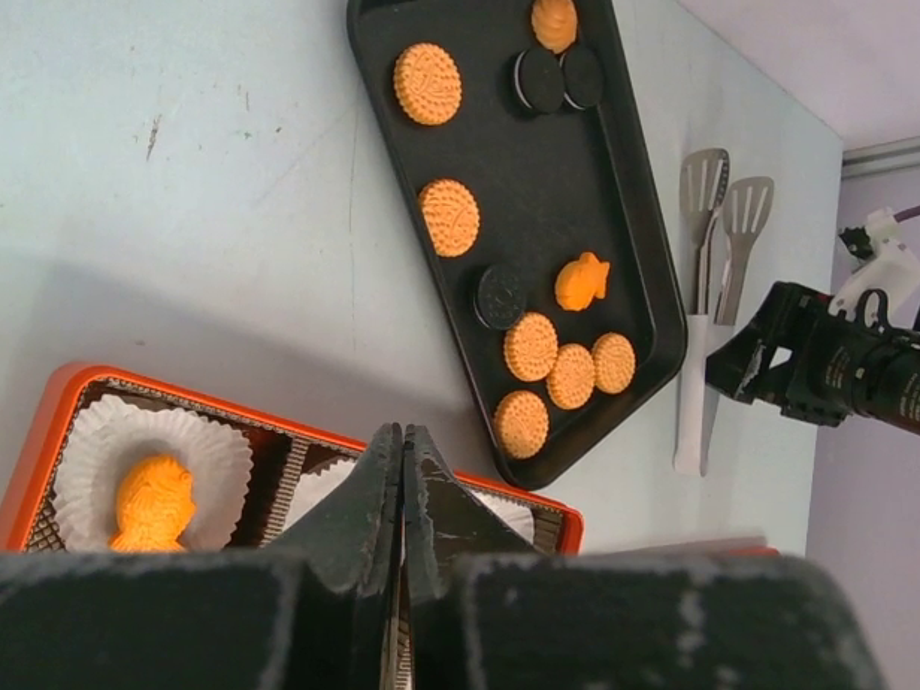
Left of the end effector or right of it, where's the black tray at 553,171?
right

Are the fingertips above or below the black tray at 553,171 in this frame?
Below

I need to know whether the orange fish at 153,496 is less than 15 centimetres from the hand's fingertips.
No

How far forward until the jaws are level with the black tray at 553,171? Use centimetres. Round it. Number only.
33

